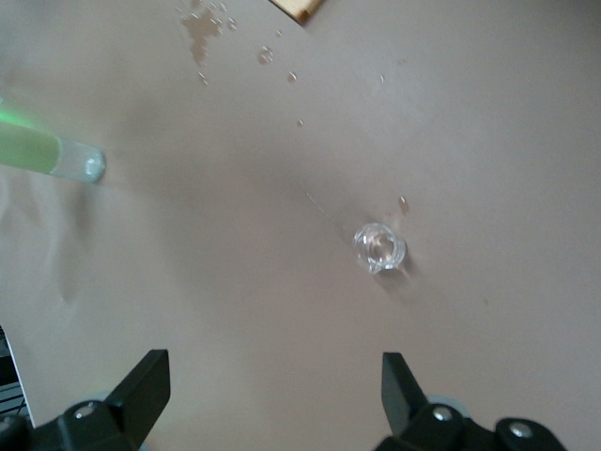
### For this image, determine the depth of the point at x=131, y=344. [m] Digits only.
0.613

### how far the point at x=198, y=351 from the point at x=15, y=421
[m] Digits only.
0.471

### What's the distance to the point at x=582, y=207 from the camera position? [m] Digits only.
0.345

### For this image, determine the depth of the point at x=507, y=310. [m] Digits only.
0.366

